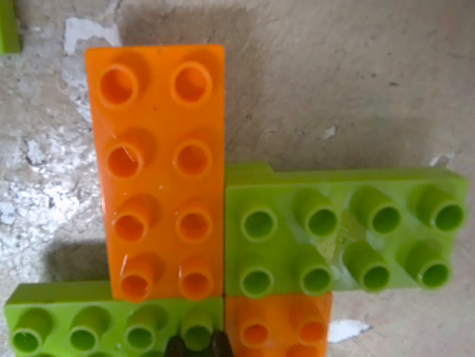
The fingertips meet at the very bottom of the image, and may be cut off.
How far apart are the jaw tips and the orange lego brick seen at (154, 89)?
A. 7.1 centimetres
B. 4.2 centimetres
A.
